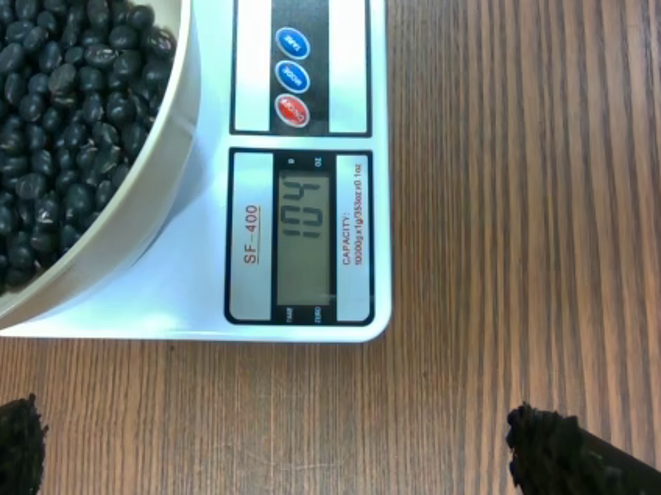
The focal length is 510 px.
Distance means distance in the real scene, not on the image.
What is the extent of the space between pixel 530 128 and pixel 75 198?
18.0 centimetres

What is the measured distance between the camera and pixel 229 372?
20.3 centimetres

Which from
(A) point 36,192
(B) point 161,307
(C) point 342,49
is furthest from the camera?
(C) point 342,49

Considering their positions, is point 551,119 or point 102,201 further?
point 551,119

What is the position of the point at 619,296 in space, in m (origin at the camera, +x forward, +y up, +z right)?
(0.209, -0.020, 0.114)

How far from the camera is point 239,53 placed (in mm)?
201

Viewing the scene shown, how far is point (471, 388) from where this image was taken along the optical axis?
0.664 feet

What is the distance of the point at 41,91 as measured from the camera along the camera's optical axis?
0.163 metres

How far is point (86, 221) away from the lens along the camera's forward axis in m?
0.159

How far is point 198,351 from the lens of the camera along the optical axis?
8.04 inches

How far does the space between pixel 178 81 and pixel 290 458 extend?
0.149 meters

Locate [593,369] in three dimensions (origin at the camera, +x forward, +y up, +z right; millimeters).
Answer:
(204, -48, 102)

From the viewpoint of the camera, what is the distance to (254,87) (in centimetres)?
20.0

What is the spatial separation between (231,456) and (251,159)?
0.118 meters

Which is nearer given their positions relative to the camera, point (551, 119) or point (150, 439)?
point (150, 439)

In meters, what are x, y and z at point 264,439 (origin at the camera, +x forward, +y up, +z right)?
(0.199, -0.077, -0.027)

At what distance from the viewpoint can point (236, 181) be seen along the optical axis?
19.4 cm

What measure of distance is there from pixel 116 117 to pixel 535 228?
6.51 inches

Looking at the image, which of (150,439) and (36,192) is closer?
(36,192)

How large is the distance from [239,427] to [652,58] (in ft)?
0.759

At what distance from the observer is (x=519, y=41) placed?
226 mm

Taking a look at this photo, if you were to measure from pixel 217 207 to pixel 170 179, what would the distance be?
5.6 cm

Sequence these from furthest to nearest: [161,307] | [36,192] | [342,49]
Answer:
[342,49] > [161,307] > [36,192]
